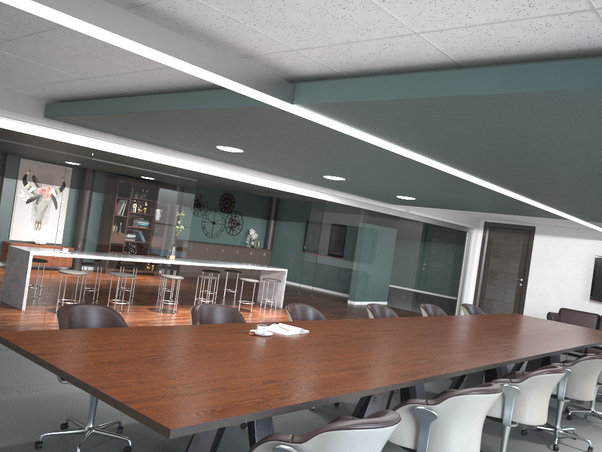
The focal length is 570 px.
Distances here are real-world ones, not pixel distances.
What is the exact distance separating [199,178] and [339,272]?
294 centimetres

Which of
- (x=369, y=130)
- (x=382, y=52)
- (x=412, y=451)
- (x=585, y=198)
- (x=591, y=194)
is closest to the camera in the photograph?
(x=382, y=52)

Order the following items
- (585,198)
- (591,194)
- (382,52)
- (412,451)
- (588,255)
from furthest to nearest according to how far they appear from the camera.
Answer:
(588,255), (585,198), (591,194), (412,451), (382,52)

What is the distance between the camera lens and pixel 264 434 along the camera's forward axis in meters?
2.82

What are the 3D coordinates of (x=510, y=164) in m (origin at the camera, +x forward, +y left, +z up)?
(3.94, -1.43, 0.42)

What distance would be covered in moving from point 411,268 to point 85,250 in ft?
20.3

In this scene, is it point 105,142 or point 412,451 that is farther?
point 105,142

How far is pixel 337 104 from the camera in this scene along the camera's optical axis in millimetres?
2916

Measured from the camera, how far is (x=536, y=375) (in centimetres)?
345

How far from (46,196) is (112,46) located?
8.43 feet

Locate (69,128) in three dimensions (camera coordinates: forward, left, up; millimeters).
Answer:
(5148, 2073, 868)

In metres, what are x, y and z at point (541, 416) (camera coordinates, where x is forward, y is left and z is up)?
(3.52, -1.48, -1.17)

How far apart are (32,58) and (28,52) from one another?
16cm

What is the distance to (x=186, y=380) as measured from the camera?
91.0 inches

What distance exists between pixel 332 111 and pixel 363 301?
6.37 metres

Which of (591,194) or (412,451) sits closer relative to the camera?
(412,451)

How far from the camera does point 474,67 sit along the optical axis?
7.90 feet

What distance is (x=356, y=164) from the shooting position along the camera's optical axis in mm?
5069

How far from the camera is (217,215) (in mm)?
14324

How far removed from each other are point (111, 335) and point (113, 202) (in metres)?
2.96

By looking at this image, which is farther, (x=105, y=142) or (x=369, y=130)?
(x=105, y=142)

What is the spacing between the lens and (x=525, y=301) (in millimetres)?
11177

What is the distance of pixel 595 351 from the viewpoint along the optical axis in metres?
9.09
